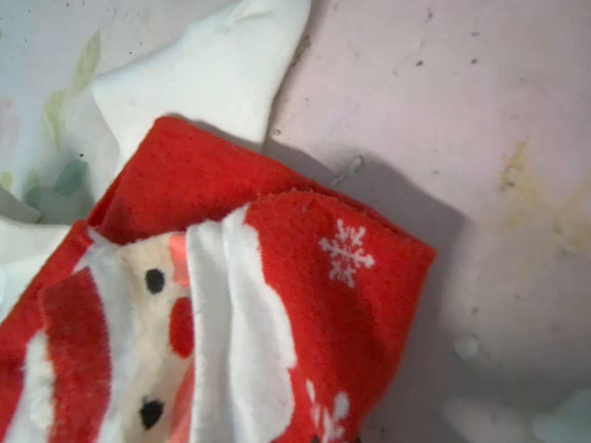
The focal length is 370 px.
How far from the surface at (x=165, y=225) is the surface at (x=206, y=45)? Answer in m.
0.063 meters
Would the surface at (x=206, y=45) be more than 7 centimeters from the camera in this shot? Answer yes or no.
Yes
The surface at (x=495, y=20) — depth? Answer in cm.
9.9 centimeters
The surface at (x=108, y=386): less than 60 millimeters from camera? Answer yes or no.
No
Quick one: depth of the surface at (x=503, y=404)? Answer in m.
0.090 meters
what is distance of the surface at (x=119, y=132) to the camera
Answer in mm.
164 millimeters
